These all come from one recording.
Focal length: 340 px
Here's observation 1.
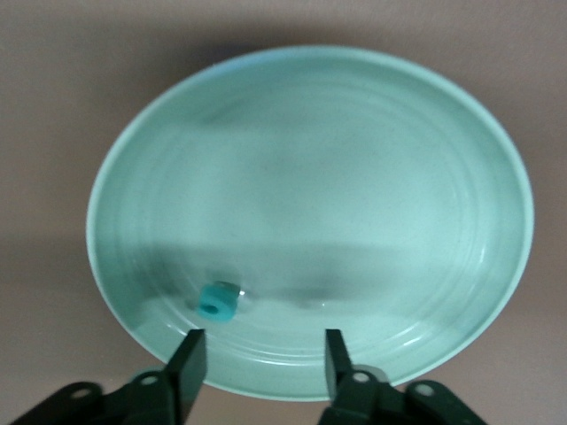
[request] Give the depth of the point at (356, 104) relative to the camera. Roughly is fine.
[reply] I'd estimate 138 mm.
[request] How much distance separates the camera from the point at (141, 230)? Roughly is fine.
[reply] The depth is 163 mm.
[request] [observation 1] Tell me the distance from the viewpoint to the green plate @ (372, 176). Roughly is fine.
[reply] Estimated at 157 mm.
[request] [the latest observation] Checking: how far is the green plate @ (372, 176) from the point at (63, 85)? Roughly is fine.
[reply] About 136 mm.
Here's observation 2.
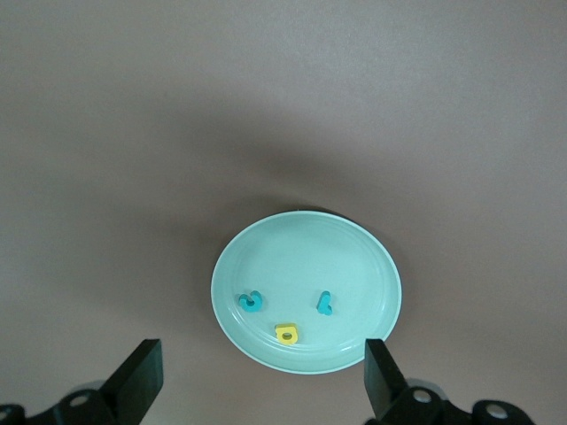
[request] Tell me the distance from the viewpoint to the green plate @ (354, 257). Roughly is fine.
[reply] Approximately 361 mm.
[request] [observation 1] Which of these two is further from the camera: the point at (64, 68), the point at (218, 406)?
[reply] The point at (218, 406) is the farther one.
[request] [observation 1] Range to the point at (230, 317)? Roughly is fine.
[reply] 193 mm.
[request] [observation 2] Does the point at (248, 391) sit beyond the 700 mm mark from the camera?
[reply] no
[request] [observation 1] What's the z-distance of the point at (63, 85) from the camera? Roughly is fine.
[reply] Its depth is about 138 mm.
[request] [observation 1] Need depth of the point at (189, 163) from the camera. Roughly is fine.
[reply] Approximately 150 mm.
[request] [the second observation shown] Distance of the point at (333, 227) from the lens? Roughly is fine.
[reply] 349 mm from the camera.
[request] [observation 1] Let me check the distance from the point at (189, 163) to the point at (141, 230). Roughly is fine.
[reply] It comes to 42 mm.
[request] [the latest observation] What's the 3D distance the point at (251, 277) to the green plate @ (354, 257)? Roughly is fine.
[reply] Straight line: 114 mm.
